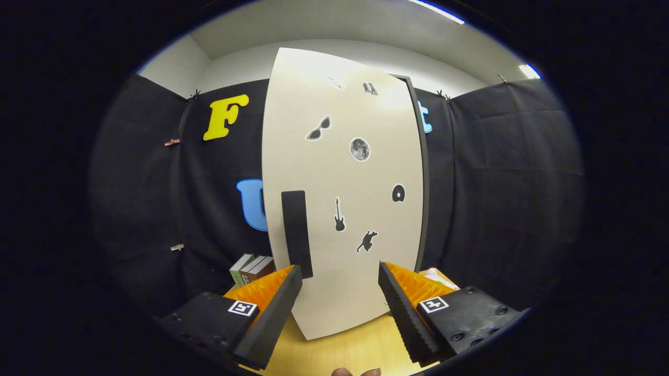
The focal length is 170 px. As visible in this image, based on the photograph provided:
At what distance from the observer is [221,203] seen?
2.259ft

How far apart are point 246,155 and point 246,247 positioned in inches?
19.89

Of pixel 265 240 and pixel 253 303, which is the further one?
pixel 265 240

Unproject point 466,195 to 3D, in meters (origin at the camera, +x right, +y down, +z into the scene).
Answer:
(0.729, 0.005, 0.781)

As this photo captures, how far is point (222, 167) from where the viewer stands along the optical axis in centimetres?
67.6

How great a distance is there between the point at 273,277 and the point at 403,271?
0.341 feet

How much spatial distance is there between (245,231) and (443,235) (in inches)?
41.58

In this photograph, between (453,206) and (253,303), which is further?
(453,206)

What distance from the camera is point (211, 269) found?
69.3cm

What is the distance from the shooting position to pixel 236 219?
700 millimetres

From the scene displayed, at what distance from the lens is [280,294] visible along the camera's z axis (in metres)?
0.093

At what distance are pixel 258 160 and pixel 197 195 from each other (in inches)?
15.94

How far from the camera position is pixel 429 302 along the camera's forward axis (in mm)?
66

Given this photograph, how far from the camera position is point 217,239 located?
0.688m

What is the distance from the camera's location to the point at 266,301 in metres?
0.083

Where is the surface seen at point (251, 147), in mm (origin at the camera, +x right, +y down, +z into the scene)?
(-405, -253, 690)
